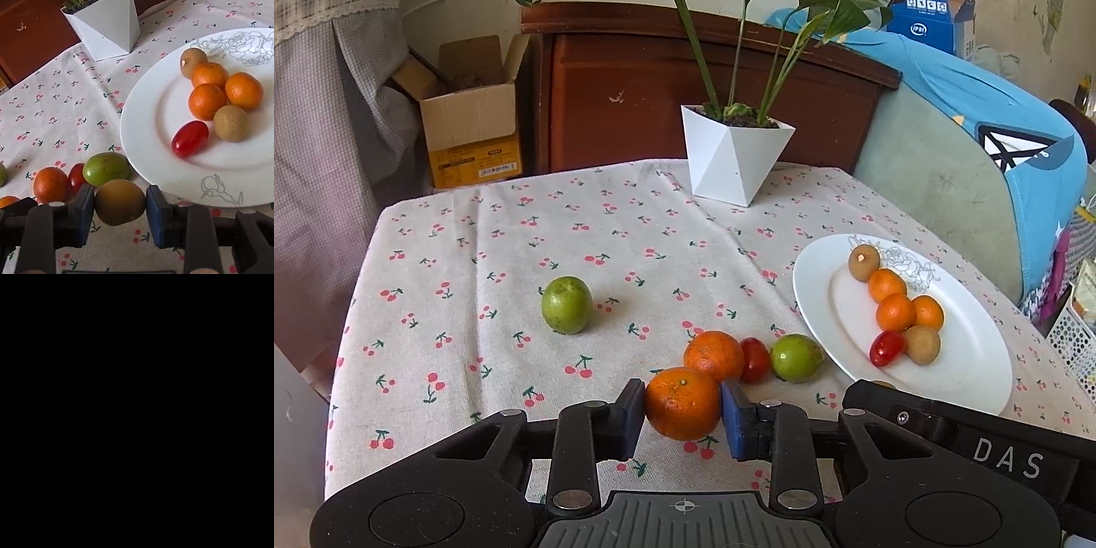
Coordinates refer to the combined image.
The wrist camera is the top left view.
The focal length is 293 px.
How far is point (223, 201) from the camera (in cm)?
16.0
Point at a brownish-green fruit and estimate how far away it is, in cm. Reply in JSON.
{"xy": [120, 201], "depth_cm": 13.2}
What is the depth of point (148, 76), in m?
0.287
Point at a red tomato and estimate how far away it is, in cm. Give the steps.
Location: (190, 138)
Edge pixels: (173, 152), (207, 126)
Span in the image = sqrt((207 - 173)^2 + (152 - 126)^2) = 43 px
Actual span ≈ 3.1 cm
Depth = focal length * actual span / span in the image = 293 * 3.1 / 43 = 21.1 cm
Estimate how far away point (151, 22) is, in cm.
42.5
